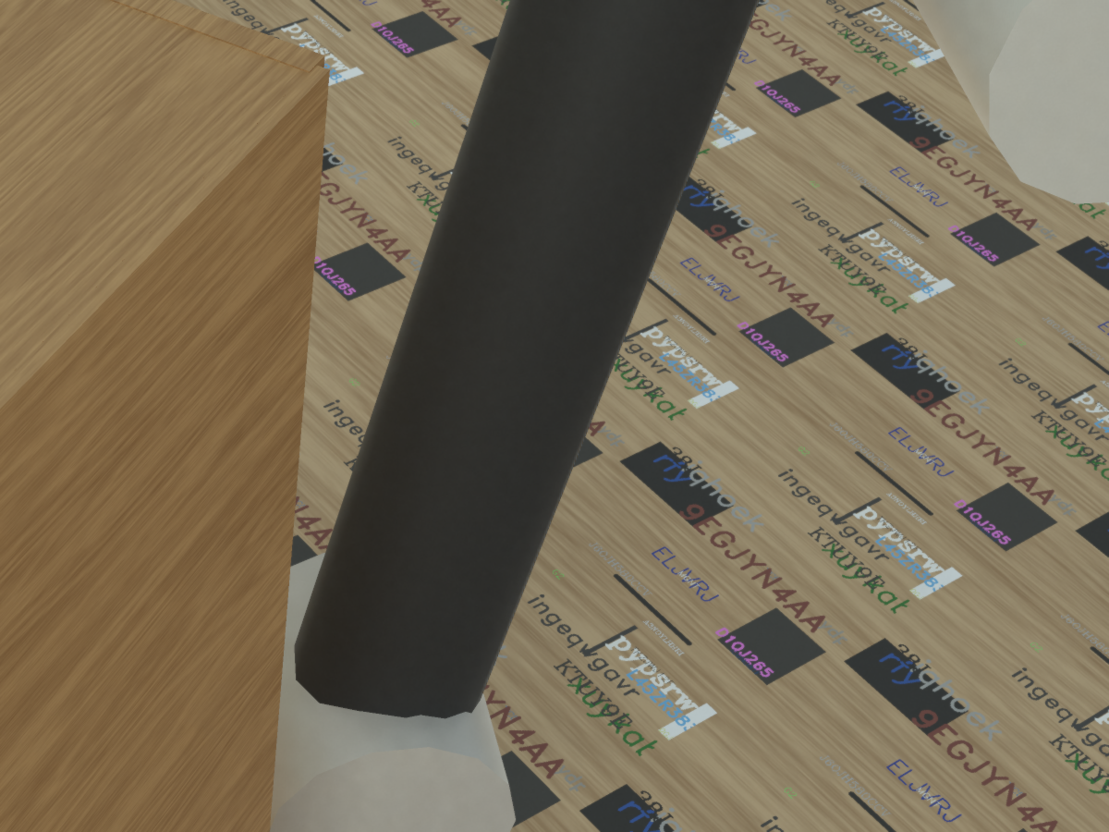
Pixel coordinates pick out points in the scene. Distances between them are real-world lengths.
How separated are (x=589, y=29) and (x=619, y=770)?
1.604ft

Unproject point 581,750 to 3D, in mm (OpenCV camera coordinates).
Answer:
(12, 145, 1207)

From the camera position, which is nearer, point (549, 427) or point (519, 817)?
point (549, 427)

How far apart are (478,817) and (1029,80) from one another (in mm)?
379

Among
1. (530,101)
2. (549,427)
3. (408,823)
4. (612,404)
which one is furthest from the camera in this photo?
(612,404)

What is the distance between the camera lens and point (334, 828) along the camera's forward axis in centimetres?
96.6

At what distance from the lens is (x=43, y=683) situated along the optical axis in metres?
0.65

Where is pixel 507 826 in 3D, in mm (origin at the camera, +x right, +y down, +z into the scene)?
(-17, 146, 987)

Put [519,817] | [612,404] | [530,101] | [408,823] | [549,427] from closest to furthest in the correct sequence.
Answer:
[530,101] < [549,427] < [408,823] < [519,817] < [612,404]

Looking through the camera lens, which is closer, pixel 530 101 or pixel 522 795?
pixel 530 101

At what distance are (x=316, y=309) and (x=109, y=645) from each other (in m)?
0.74

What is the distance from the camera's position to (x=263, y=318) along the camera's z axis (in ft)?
2.29

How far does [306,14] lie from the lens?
5.272 feet

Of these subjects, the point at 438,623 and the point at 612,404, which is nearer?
the point at 438,623

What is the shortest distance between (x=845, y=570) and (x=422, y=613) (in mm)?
425

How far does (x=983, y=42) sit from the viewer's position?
71.5 cm

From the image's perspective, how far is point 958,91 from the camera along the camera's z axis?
1.63 m

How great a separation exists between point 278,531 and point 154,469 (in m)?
0.11

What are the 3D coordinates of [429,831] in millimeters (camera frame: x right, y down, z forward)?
(-44, 146, 979)

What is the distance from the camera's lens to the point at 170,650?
72.1 centimetres

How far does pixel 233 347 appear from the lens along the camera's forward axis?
0.68 metres

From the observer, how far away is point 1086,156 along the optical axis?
738 mm

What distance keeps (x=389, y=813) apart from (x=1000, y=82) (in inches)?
14.93
